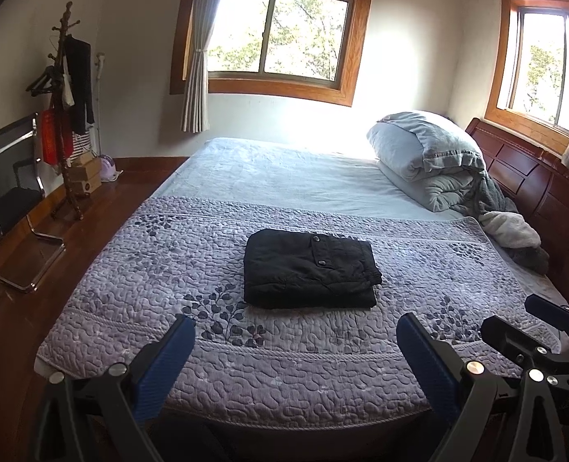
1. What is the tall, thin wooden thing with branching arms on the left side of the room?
A coat rack
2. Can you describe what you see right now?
I see a bedroom with a large bed covered by a patterned grey quilt, a folded dark garment lying on it, bedding piled near the headboard, wood-framed windows, a coat rack and a chair on the left, and black and blue gripper fingers in the foreground.
3. What depth does the camera see the point seen at (x=310, y=270) at?
I'd say 22.6in.
4. How far is the point at (x=389, y=193) from me, looking through this camera?
That's 49.7in.
